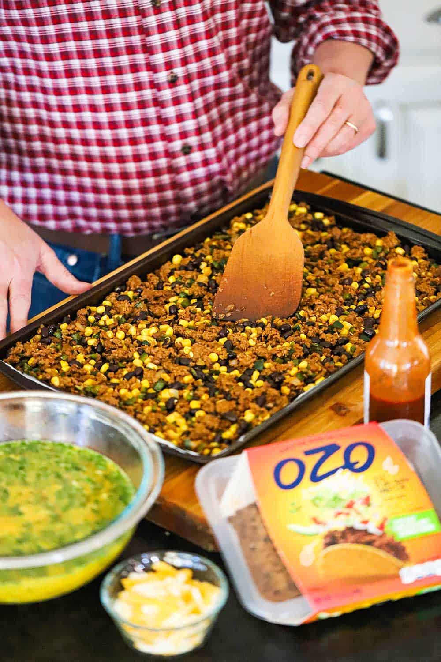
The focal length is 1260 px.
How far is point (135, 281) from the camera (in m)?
1.337
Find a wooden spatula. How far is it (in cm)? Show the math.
Location: (272, 237)
Edges: (250, 318), (314, 66)
Apparent span = √((314 − 250)² + (318 − 66)²) = 260 px
Actual span ≈ 26.9 cm
Depth = focal length × actual span ÷ apparent span = 1260 × 26.9 ÷ 260 = 130.4 cm
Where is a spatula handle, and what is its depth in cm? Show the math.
Location: (288, 146)
Edges: (276, 216), (311, 64)
Apparent span = √((311 − 276)² + (216 − 64)²) = 156 px
Actual span ≈ 16.2 cm
Depth = focal length × actual span ÷ apparent span = 1260 × 16.2 ÷ 156 = 130.8 cm
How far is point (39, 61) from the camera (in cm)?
140.3
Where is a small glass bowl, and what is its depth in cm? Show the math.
Location: (169, 635)
Edges: (105, 608), (225, 600)
Apparent span = √((225 − 105)² + (608 − 600)²) = 120 px
Actual span ≈ 9.3 cm
Depth = focal length × actual span ÷ apparent span = 1260 × 9.3 ÷ 120 = 97.7 cm
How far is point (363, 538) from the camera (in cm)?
99.5
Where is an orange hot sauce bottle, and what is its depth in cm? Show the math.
Location: (397, 355)
Edges: (396, 417), (400, 257)
Apparent span = √((400 − 396)² + (417 − 257)²) = 160 px
Actual span ≈ 13.4 cm
Depth = focal length × actual span ÷ apparent span = 1260 × 13.4 ÷ 160 = 105.5 cm
